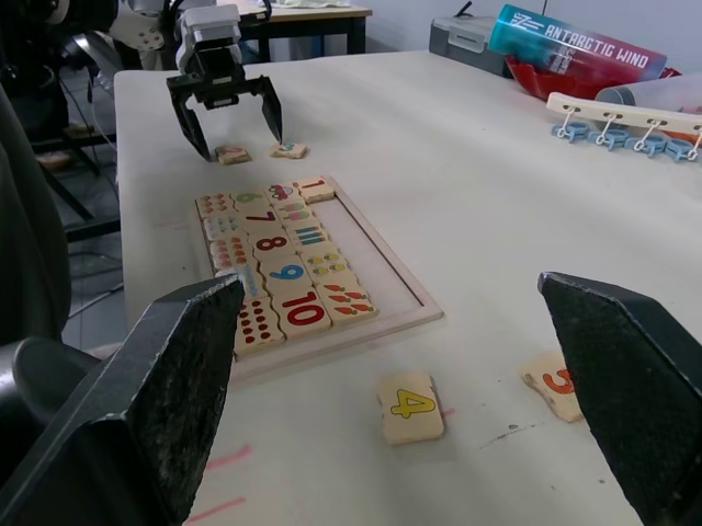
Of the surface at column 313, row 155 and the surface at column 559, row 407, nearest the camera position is the surface at column 559, row 407.
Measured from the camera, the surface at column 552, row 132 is 48.3 cm away.
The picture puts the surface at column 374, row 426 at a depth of 19.6 cm.
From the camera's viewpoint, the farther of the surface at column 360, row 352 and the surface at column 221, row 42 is the surface at column 221, row 42.
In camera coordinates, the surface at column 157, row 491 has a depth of 6.0 cm.
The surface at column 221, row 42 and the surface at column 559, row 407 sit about 41.2 cm from each other.
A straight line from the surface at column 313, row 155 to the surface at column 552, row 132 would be 27.6 cm long.
